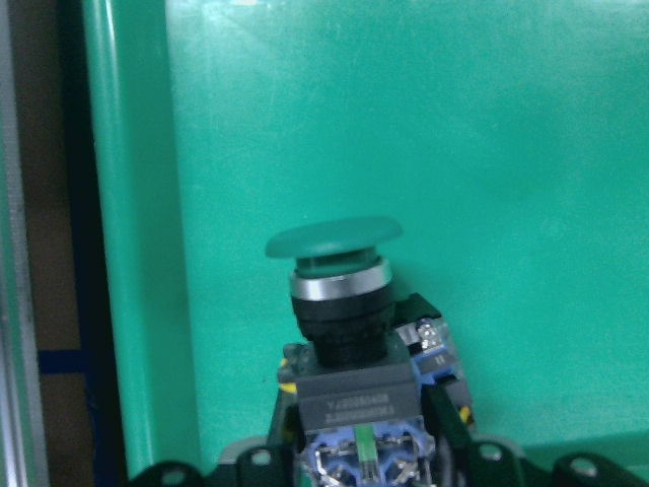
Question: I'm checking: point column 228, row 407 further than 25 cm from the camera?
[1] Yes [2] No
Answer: 2

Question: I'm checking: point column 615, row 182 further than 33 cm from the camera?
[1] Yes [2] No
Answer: 2

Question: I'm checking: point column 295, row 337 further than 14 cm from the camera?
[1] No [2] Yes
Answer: 2

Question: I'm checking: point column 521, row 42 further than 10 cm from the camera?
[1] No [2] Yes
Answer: 2

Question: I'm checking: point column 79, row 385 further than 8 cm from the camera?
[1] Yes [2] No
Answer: 1

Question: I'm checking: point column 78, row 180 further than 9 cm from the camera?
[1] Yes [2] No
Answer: 1

